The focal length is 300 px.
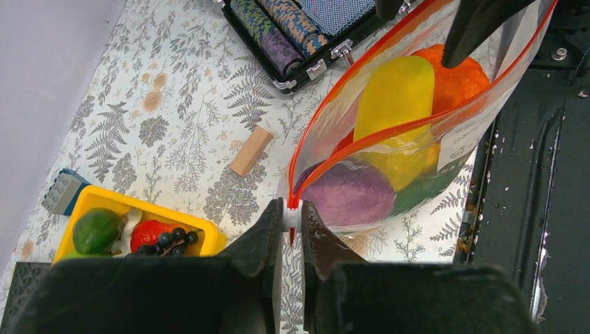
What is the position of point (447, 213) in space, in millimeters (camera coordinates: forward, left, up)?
(349, -177, -51)

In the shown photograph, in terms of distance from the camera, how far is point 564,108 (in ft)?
1.103

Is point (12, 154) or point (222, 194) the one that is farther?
point (12, 154)

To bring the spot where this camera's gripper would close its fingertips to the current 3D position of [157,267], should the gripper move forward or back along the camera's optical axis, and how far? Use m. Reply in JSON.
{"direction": "back", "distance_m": 0.116}

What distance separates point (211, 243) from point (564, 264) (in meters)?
0.383

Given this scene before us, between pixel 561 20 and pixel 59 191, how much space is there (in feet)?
2.488

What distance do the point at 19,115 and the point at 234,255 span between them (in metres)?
0.666

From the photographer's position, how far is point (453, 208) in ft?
1.144

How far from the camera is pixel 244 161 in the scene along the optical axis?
43.2 centimetres

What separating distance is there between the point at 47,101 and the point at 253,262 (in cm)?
69.0

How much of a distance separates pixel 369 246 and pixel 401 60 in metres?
0.232

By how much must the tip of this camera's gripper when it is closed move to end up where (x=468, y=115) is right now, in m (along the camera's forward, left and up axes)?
(0.017, -0.098, 0.049)

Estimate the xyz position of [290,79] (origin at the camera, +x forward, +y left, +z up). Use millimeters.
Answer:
(417, 8, 126)

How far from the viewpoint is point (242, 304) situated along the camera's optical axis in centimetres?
4.2

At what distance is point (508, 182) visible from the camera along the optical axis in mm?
337

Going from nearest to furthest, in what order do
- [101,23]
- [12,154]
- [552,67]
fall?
[552,67], [12,154], [101,23]

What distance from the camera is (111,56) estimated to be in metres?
0.604

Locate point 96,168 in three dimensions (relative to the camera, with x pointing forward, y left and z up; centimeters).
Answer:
(53.8, 36.3, 0.4)

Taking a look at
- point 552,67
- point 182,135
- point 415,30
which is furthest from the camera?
point 182,135

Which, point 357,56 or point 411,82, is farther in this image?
point 357,56

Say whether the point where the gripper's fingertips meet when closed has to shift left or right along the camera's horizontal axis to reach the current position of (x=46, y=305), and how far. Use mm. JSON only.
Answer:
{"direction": "left", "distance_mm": 24}

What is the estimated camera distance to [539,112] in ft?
1.128

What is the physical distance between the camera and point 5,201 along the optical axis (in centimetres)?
53.7

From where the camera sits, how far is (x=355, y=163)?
6.52 inches

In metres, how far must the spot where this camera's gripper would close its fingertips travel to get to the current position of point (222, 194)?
0.316

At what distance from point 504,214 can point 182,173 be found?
0.442 m
